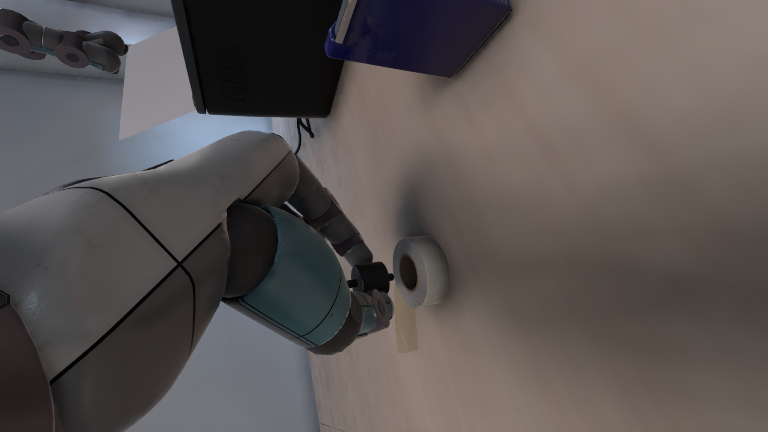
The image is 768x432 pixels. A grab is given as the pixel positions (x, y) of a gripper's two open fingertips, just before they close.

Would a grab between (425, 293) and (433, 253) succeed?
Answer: No

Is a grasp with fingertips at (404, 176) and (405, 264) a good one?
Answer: No

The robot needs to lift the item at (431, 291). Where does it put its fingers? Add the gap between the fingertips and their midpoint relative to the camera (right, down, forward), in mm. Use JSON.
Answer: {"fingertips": [[415, 223], [435, 318]], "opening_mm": 74, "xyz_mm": [32, 42, 232]}

